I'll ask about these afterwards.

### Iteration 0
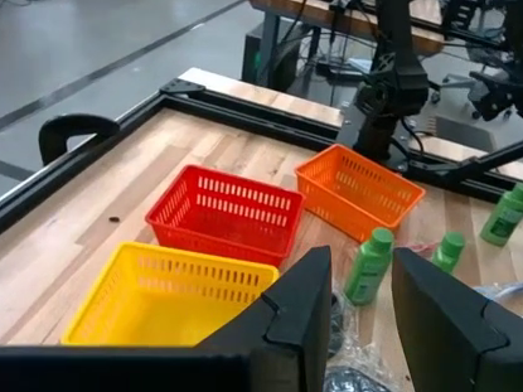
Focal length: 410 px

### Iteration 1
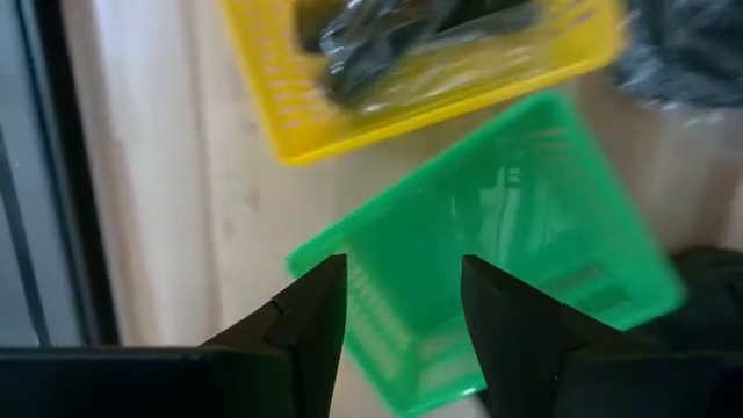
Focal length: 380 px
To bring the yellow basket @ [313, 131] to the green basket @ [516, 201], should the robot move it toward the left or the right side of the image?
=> Right
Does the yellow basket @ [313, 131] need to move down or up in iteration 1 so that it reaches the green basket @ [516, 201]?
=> Down
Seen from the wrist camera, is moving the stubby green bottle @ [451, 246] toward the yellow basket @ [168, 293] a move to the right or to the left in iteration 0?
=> Left
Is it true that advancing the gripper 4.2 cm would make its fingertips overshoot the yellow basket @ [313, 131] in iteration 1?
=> No
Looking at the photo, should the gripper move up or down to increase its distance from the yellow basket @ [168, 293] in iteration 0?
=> Up
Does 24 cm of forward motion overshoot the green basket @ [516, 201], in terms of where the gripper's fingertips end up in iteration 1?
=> Yes
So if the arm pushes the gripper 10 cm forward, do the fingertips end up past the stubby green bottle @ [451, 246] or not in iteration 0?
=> No
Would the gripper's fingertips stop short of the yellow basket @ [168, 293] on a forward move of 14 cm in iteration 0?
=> Yes
